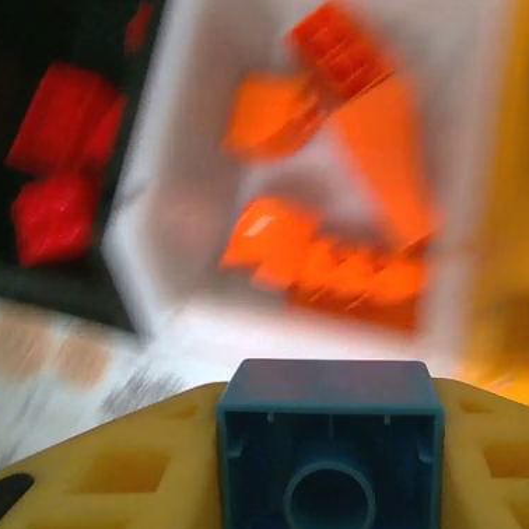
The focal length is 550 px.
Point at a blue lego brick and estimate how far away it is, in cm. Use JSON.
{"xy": [333, 442], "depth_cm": 7.5}
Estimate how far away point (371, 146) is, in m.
0.22
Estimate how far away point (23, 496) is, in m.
0.06
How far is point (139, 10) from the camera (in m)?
0.29
